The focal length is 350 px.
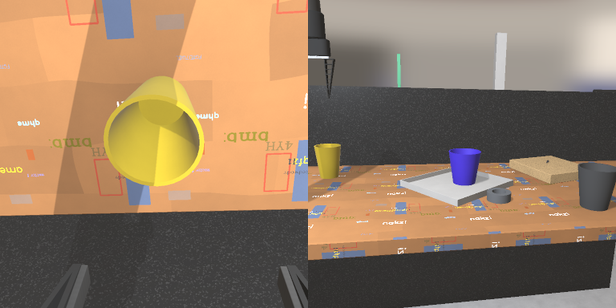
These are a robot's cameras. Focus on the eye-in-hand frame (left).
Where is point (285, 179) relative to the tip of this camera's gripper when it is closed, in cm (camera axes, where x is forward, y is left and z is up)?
(21.6, -11.7, 1.4)

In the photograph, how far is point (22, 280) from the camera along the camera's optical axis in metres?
0.67

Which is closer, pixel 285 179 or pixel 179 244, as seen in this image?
pixel 285 179

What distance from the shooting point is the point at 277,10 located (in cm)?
26.3

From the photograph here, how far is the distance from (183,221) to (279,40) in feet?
1.87

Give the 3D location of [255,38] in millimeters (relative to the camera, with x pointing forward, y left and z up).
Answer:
(274, -80, 92)

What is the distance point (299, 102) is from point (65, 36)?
0.668 ft

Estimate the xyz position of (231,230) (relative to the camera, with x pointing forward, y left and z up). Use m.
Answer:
(0.744, -0.168, -0.165)

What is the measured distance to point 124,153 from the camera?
0.826 feet

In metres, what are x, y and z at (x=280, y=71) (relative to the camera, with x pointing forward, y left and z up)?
(0.283, -0.105, 0.068)

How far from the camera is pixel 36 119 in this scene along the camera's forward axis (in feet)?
1.06

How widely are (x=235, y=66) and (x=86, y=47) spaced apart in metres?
0.12

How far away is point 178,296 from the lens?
0.60 m

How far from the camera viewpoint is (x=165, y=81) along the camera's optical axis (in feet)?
0.87

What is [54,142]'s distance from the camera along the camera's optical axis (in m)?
0.33

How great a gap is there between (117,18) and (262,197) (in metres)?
0.21

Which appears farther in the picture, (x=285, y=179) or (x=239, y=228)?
(x=239, y=228)

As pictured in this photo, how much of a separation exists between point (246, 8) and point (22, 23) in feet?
0.58

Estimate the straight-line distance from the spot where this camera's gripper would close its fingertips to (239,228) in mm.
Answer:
672

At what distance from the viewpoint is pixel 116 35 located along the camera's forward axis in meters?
0.28

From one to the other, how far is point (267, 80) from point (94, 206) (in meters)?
0.21

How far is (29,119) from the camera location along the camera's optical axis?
1.058 ft
